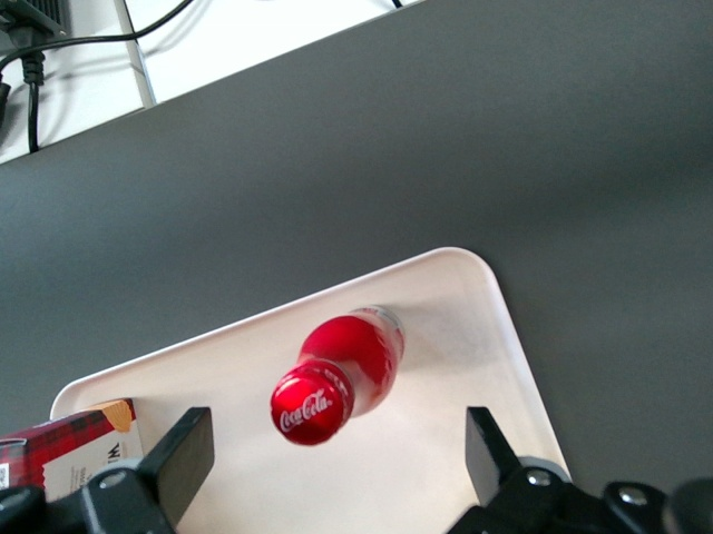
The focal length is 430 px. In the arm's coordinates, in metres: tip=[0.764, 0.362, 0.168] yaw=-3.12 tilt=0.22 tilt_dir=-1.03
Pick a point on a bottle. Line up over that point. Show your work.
Bottle: pixel (340, 377)
Spot straight below the gripper: (334, 414)
Offset right in the image ≈ 0.002 m
Offset up in the image ≈ 0.012 m
Image right, in the arm's axes = (cos(yaw), sin(yaw)) = (cos(-3.12), sin(-3.12)) = (-1.000, -0.022)
Image up, in the arm's axes = (-sin(yaw), cos(yaw)) = (0.022, -1.000)
Move = offset right × image right + offset up × image up = 0.002 × (-1.000, -0.022) + 0.012 × (0.022, -1.000) = (-0.002, -0.012) m
Target = tip + move = (0.764, 0.362) + (-0.002, -0.012) = (0.762, 0.350) m
Distance to move = √((-0.002)² + (-0.012)²) = 0.012 m
Already lined up (within 0.02 m)? 0.012 < 0.02, so yes
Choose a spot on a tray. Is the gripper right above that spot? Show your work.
Tray: pixel (479, 335)
Spot straight below the gripper: (334, 414)
Offset right in the image ≈ 0.077 m
Offset up in the image ≈ 0.011 m
Image right, in the arm's axes = (cos(yaw), sin(yaw)) = (cos(-3.12), sin(-3.12)) = (-1.000, -0.022)
Image up, in the arm's axes = (-sin(yaw), cos(yaw)) = (0.022, -1.000)
Move = offset right × image right + offset up × image up = 0.077 × (-1.000, -0.022) + 0.011 × (0.022, -1.000) = (-0.077, -0.013) m
Target = tip + move = (0.764, 0.362) + (-0.077, -0.013) = (0.687, 0.349) m
Distance to move = √((-0.077)² + (-0.013)²) = 0.078 m
Lined up (within 0.02 m)? 0.078 ≥ 0.02, so no
